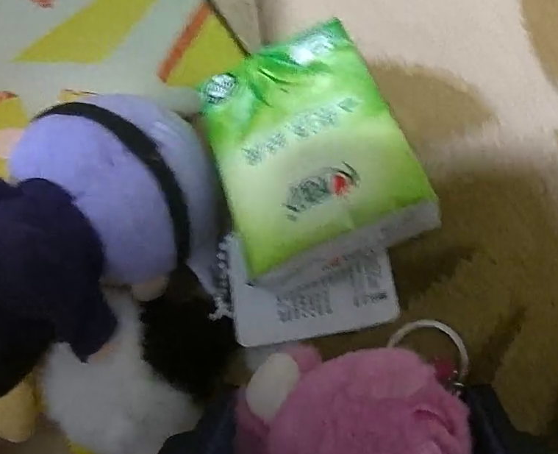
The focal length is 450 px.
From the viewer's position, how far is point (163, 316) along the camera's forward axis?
127mm

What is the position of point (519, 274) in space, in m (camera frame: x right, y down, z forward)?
(0.062, 0.011, 0.105)

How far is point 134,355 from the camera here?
0.118 meters

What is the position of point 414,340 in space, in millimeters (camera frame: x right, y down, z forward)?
(34, 29, 110)

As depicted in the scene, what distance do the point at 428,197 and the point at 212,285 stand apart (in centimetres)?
6.9

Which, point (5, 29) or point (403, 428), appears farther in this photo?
point (5, 29)

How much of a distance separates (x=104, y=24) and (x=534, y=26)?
13.1 cm

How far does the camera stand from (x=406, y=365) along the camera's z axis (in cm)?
7.9

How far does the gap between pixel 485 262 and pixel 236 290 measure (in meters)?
0.070

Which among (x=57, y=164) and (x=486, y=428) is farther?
(x=57, y=164)

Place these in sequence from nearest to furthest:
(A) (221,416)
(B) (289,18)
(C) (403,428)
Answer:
(C) (403,428) < (A) (221,416) < (B) (289,18)

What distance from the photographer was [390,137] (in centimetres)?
10.5

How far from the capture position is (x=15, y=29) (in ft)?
0.307

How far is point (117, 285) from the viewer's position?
0.121 metres

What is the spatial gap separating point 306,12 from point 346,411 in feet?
0.466

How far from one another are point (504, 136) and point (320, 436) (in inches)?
3.76

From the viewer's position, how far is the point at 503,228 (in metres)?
0.110

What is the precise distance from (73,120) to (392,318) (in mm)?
102

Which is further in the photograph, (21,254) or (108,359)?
(108,359)

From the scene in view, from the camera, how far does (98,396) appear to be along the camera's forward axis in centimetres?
11.0

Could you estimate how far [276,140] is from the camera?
11.4cm

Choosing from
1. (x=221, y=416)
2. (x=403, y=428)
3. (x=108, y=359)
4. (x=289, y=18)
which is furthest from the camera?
(x=289, y=18)

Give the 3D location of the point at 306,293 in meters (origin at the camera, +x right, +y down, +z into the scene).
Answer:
(0.008, 0.018, 0.123)
